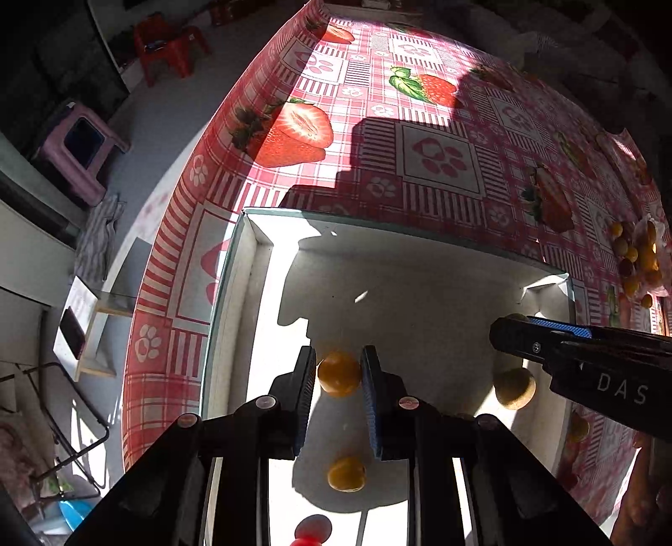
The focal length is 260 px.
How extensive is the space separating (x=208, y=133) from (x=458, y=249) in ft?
0.50

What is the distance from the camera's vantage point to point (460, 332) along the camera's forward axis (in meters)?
0.14

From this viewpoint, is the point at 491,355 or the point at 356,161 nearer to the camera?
the point at 491,355

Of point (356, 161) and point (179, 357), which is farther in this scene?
point (356, 161)

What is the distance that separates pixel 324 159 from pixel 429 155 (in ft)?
0.28

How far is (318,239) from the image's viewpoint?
0.14m

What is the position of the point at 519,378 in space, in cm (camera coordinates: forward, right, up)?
(11.6, 10.4, -5.3)

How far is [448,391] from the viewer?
132mm

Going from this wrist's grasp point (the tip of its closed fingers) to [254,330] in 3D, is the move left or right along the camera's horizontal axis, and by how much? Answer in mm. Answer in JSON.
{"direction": "left", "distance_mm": 45}

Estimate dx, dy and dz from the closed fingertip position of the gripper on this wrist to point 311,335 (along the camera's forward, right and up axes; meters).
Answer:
(0.005, -0.014, 0.009)

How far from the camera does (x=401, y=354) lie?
136mm

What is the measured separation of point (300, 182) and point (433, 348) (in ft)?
0.44

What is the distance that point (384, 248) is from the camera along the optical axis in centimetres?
13.6

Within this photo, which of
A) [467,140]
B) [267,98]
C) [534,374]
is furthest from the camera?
[467,140]

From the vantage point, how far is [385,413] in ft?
0.25

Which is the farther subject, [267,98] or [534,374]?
[267,98]

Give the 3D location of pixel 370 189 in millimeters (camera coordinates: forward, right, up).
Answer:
(166, 22, 66)

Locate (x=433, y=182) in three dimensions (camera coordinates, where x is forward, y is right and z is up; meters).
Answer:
(0.172, 0.070, 0.077)

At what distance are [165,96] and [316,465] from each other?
1776 mm

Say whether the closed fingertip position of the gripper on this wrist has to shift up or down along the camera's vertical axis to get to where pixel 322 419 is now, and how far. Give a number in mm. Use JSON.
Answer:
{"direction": "down", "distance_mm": 35}

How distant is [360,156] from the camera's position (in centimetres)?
17.4

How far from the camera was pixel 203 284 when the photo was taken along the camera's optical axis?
128 mm

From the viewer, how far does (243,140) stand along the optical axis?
14.8 centimetres

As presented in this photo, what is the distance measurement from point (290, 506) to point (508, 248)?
0.741 feet

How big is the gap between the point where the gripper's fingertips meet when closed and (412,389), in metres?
0.05

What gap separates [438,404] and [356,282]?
0.09m

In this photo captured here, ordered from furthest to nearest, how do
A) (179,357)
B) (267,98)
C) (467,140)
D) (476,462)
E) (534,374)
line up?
1. (467,140)
2. (267,98)
3. (534,374)
4. (179,357)
5. (476,462)
